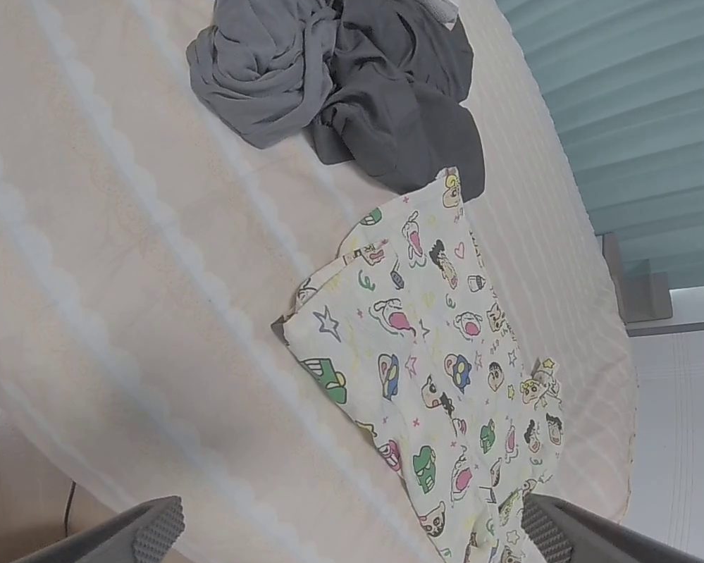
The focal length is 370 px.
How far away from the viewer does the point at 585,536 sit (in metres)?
0.058

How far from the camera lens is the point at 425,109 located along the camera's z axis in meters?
0.378

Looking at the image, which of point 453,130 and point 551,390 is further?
point 551,390

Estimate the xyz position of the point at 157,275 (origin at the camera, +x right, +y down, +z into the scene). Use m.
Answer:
(-0.122, -0.005, 0.214)

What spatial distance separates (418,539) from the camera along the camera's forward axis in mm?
330

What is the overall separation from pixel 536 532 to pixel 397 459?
0.834 feet

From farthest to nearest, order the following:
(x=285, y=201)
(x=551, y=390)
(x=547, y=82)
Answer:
(x=547, y=82) → (x=551, y=390) → (x=285, y=201)

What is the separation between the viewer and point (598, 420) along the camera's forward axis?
0.771 metres

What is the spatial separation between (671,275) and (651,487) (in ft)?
3.821

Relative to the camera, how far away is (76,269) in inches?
7.14

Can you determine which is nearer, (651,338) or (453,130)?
(453,130)

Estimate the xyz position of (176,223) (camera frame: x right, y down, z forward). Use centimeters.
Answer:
(-11.6, -4.0, 22.9)

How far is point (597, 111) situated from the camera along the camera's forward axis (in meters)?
1.292

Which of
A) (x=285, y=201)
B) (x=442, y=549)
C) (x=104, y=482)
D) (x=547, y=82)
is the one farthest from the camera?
(x=547, y=82)

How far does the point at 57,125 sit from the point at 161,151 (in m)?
0.070

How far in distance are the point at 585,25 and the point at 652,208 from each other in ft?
2.794

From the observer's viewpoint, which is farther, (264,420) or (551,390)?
(551,390)

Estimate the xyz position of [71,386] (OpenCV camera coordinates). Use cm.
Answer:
(-16.3, 5.7, 17.4)

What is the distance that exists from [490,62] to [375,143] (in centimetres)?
69.2

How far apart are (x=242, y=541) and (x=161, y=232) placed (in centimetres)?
22.7

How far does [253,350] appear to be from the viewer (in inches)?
9.85

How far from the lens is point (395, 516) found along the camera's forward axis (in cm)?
31.3

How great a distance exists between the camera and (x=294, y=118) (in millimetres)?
280
